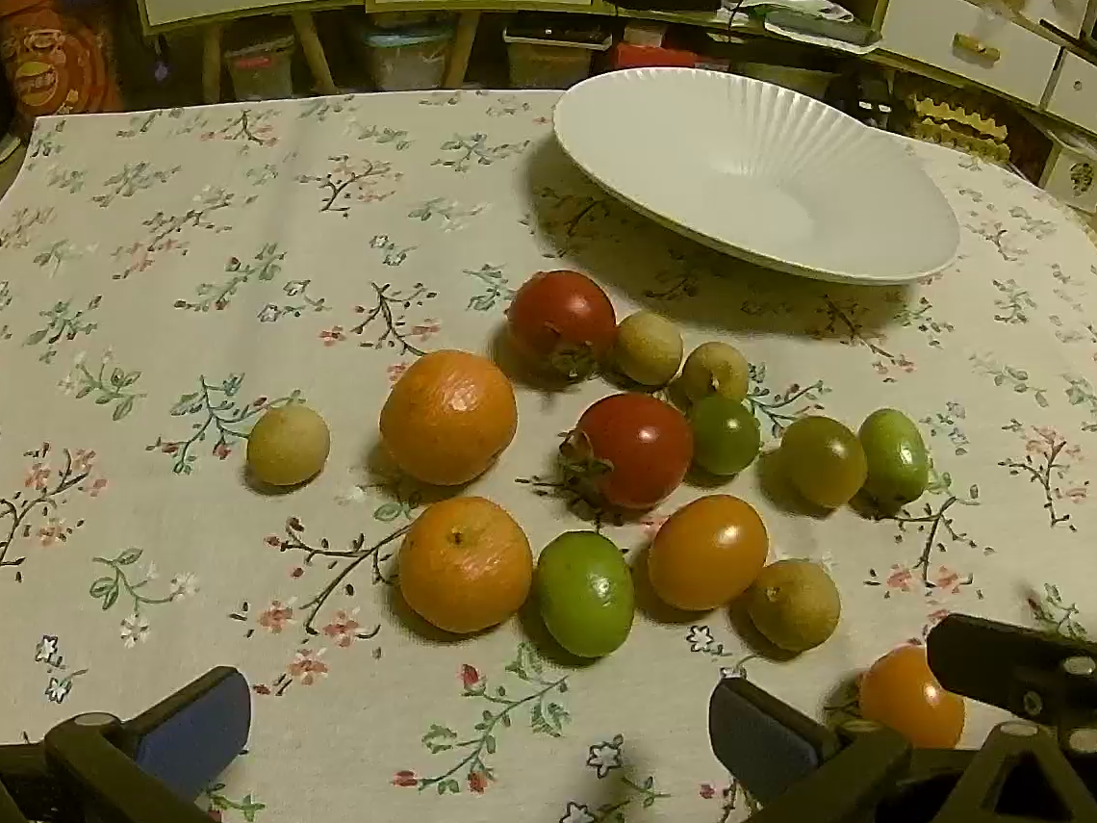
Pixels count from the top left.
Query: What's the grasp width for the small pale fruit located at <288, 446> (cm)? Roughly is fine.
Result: Around 3 centimetres
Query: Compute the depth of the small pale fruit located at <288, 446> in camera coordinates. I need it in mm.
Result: Around 217 millimetres
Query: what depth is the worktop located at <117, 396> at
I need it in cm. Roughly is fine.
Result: Around 25 centimetres
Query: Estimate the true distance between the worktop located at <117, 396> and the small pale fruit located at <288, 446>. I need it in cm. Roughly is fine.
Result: Around 9 centimetres
